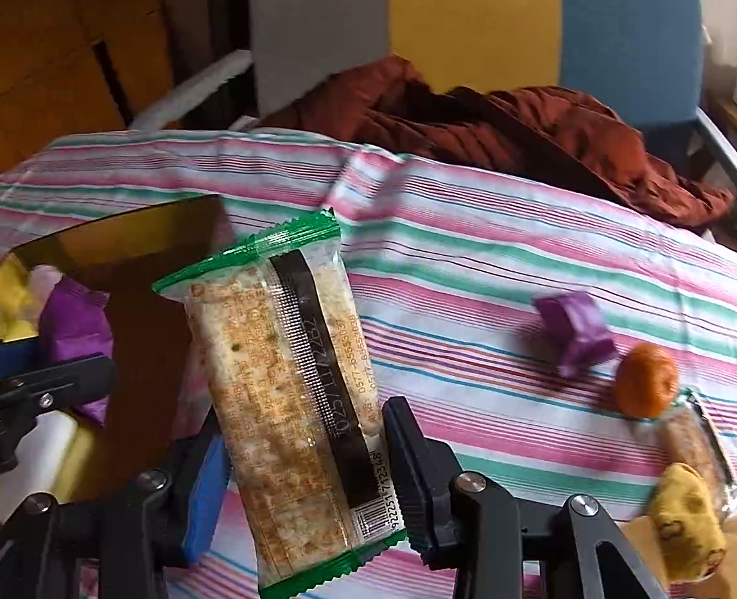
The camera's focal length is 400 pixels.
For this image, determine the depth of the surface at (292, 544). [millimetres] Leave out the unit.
89

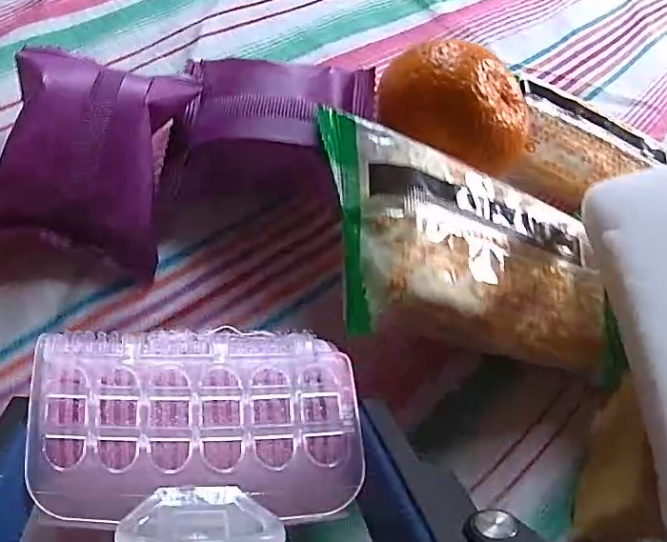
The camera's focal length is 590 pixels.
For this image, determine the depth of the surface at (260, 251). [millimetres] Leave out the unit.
168

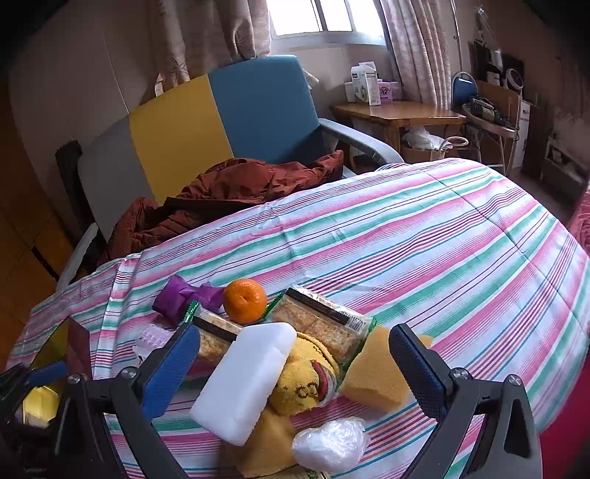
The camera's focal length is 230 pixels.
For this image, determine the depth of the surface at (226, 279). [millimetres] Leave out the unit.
304

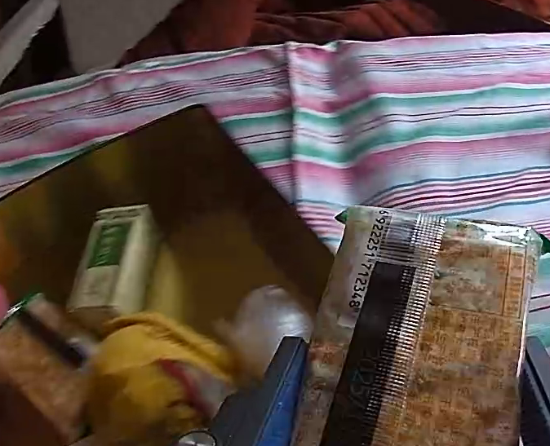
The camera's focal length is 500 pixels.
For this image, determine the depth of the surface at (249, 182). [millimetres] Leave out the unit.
283

